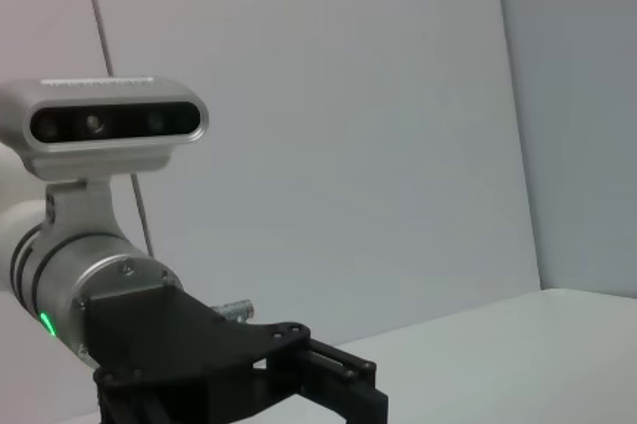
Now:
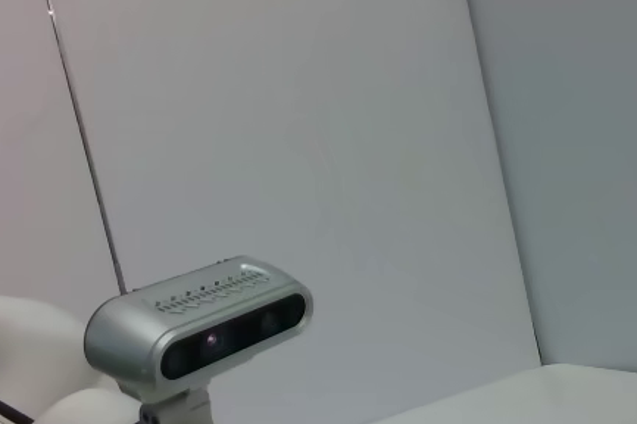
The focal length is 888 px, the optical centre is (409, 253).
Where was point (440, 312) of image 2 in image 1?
[445, 232]
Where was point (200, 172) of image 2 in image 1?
[215, 79]
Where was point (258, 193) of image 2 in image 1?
[271, 103]
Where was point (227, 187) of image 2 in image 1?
[241, 95]
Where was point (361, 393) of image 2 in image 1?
[364, 306]
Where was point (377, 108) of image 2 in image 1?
[393, 24]
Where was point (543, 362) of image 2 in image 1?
[542, 287]
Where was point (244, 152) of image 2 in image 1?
[260, 61]
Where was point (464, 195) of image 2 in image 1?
[474, 117]
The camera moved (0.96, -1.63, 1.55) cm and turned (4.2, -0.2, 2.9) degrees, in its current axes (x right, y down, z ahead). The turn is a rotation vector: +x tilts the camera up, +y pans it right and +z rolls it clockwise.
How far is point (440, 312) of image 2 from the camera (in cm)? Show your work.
Match in image 1: (445, 232)
Lens distortion: small
Without the rotation = (445, 232) rotated by (-4.2, 0.2, -2.9) degrees = (449, 295)
Parallax in y = 295 − 312 = -17 px
Pixels from centre = 295 − 253 = 42 px
Depth = (focal length × move down − pixels from centre × move ahead) ÷ parallax = (888 × (-1.63) − 42 × 1.55) ÷ (-17) = (-1447.44 − 65.1) ÷ (-17) = -1512.54 ÷ (-17) = 89.0 cm
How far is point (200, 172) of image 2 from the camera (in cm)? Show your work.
Match in image 1: (215, 79)
Lens distortion: small
Without the rotation = (215, 79) rotated by (-4.2, 0.2, -2.9) degrees = (214, 156)
Parallax in y = 156 − 172 = -16 px
Pixels from centre = 156 − 253 = -97 px
Depth = (focal length × move down − pixels from centre × move ahead) ÷ parallax = (888 × (-1.63) − (-97) × 1.55) ÷ (-16) = (-1447.44 − (-150.35)) ÷ (-16) = -1297.09 ÷ (-16) = 81.1 cm
